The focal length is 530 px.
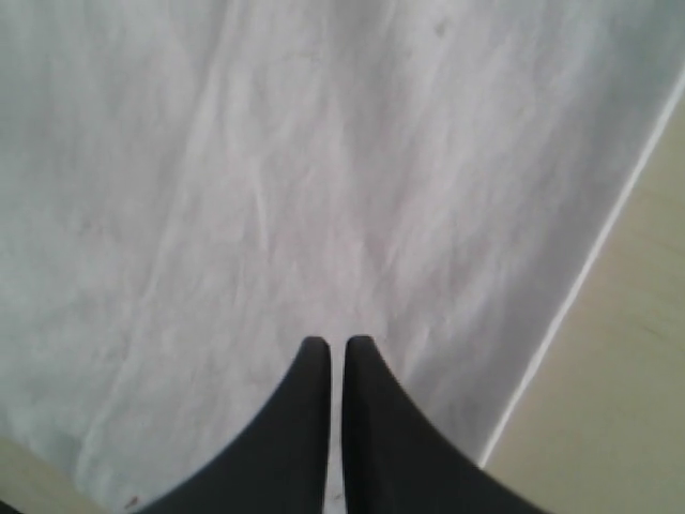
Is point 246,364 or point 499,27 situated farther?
point 246,364

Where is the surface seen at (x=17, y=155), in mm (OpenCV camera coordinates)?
(-104, -26, 171)

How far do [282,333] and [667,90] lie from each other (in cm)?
12.5

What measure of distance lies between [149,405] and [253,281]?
0.062 m

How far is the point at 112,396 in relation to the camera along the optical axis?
0.187 meters

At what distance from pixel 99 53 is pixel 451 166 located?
4.26 inches

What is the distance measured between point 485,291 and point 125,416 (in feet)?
0.431

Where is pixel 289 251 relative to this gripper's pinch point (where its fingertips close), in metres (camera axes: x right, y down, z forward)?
(-0.015, -0.027, 0.040)

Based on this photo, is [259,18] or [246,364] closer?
[259,18]

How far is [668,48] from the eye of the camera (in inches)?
5.05

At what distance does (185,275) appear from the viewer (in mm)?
169

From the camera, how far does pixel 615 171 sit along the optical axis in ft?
0.448

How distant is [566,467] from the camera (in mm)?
159

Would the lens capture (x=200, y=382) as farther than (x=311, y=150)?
Yes

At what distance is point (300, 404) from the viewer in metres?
0.087

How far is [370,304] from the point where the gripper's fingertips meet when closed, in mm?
41

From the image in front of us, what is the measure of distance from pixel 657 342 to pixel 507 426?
0.048 metres

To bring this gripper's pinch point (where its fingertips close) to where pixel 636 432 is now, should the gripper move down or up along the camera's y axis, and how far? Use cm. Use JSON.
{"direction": "down", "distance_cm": 2.4}

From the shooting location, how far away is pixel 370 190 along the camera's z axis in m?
0.150

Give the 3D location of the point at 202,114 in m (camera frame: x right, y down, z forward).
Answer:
(-0.040, -0.036, 0.155)

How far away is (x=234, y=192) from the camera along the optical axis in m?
0.159

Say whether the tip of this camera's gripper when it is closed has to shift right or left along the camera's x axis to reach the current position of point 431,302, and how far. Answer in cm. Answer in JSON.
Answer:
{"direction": "right", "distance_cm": 2.7}

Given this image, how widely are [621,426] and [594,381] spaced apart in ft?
0.052

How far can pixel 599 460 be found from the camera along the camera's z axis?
0.513 feet

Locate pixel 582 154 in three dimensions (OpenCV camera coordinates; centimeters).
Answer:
(6.2, -2.1, 13.7)
